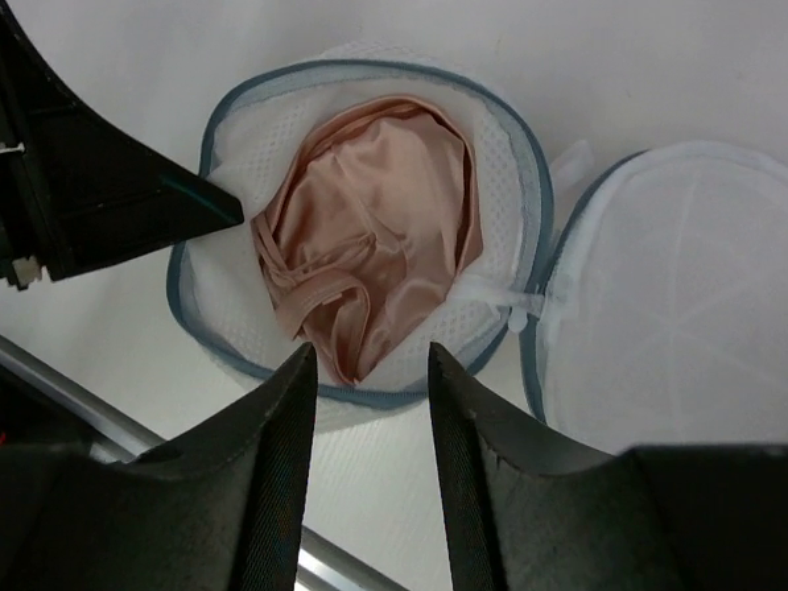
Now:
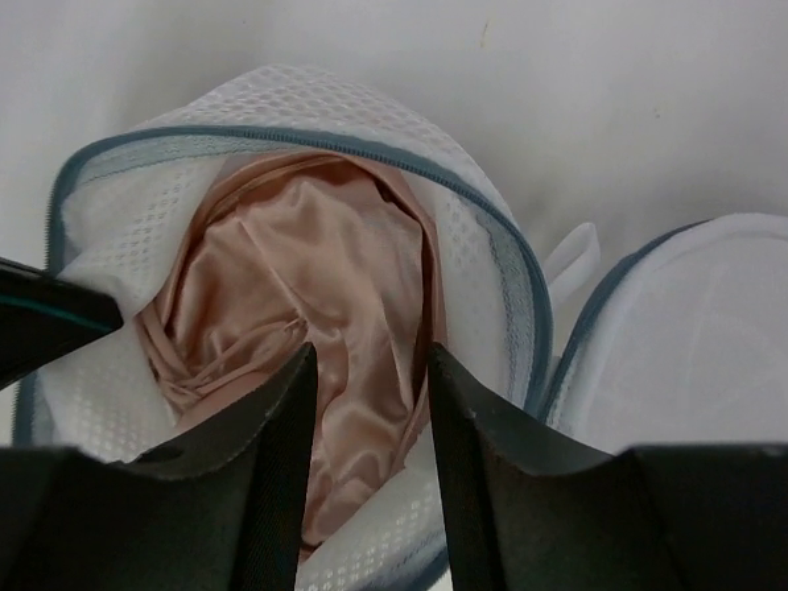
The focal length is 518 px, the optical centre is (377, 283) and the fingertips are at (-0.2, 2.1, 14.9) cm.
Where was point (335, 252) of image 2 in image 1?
[402, 175]
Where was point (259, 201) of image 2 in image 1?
[349, 139]
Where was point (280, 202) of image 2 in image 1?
[364, 138]
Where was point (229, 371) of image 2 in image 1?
[316, 268]
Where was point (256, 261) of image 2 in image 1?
[341, 191]
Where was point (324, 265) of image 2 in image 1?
[393, 186]
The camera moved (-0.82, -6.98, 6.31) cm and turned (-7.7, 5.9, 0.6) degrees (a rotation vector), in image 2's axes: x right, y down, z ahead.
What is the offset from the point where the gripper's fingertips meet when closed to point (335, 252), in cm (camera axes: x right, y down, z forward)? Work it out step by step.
Match in image 1: (402, 175)
Lens distortion: small
With the camera's turn undone = (402, 175) rotated by (7.7, -5.9, -0.6) degrees = (347, 100)
Parallax in y = 100 - 252 = -152 px
Pixels from centre = 100 - 283 = -183 px
Depth = (focal length * move down - pixels from centre * move ahead) / parallax = (518 * (-6.98) - (-183) * 6.31) / (-152) = (-3615.64 - (-1154.73)) / (-152) = -2460.91 / (-152) = 16.2 cm
Right of the camera = (x - centre x) * depth / focal length = (335 - 377) * 16.2 / 518 = -1.3 cm
Down from the camera = (y - centre y) * depth / focal length = (252 - 283) * 16.2 / 518 = -1.0 cm
From the fingertips = (right, down, depth) - fingertips = (-1.3, -1.0, 16.2) - (-0.2, 2.1, 14.9) = (-1.1, -3.1, 1.3) cm
Between the fingers? no
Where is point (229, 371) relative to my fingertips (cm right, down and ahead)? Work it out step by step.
Match in image 1: (316, 268)
Lens distortion: small
With the camera's turn undone = (316, 268) rotated by (7.7, -5.9, -0.6) degrees = (259, 198)
Parallax in y = 198 - 371 = -173 px
Pixels from centre = 198 - 283 = -85 px
Depth = (focal length * move down - pixels from centre * move ahead) / parallax = (518 * (-6.98) - (-85) * 6.31) / (-173) = (-3615.64 - (-536.35)) / (-173) = -3079.29 / (-173) = 17.8 cm
Right of the camera = (x - centre x) * depth / focal length = (229 - 377) * 17.8 / 518 = -5.1 cm
Down from the camera = (y - centre y) * depth / focal length = (371 - 283) * 17.8 / 518 = 3.0 cm
From the fingertips = (right, down, depth) - fingertips = (-5.1, 3.0, 17.8) - (-0.2, 2.1, 14.9) = (-4.9, 0.9, 2.9) cm
Between the fingers? no
